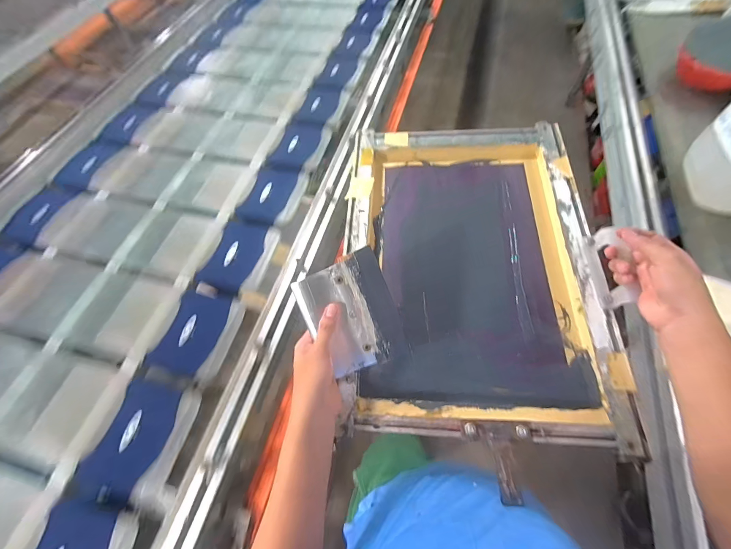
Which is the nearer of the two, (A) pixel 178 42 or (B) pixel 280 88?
(B) pixel 280 88

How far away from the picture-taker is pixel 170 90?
46.65 inches

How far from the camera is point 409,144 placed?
0.621 metres

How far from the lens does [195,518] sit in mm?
543

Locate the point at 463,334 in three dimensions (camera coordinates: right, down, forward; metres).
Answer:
(0.151, 0.092, 0.481)

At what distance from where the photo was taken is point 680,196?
2.843ft

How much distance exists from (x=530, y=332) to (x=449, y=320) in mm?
118

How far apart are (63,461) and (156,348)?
0.837 feet

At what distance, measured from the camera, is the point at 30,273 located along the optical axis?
829 millimetres

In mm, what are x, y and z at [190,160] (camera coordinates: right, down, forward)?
(-581, -380, 1036)

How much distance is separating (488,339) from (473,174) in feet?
1.046

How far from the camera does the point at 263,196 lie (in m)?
0.929

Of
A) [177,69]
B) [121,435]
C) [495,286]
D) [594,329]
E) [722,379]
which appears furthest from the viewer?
[177,69]

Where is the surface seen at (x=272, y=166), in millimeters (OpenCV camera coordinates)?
(-297, -344, 996)

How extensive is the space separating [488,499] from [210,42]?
1775mm

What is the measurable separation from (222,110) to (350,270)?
1.075m

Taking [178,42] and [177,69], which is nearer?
[177,69]

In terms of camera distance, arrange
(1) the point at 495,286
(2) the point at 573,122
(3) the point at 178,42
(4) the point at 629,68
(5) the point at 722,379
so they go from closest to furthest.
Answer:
(5) the point at 722,379 → (1) the point at 495,286 → (4) the point at 629,68 → (3) the point at 178,42 → (2) the point at 573,122

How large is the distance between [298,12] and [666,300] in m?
1.736

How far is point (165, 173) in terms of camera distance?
1.041 metres

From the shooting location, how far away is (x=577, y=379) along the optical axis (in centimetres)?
43.5

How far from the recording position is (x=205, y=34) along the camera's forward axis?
137.3 centimetres

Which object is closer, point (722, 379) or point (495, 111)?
point (722, 379)
